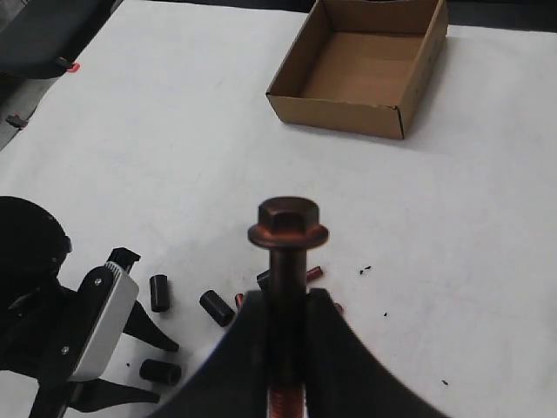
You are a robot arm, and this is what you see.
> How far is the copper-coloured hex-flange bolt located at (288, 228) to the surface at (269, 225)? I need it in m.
0.004 meters.
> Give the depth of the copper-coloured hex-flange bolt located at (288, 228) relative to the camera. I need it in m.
0.094 meters.
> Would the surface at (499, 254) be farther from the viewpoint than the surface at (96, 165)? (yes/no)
No.
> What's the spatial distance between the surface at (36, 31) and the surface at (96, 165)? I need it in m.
1.148 meters.
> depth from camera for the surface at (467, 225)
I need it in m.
0.374 meters.
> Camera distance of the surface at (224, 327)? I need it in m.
0.402 meters.
